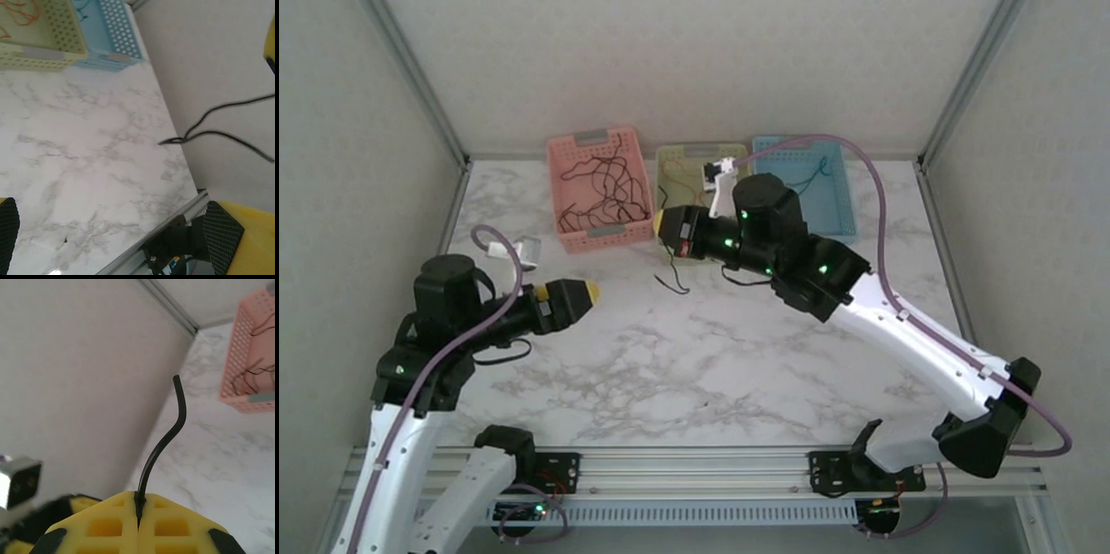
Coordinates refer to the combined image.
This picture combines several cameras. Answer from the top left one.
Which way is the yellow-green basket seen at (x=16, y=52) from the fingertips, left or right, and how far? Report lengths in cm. 14 centimeters left, roughly.
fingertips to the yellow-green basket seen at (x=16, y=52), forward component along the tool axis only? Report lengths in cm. Approx. 30 centimeters.
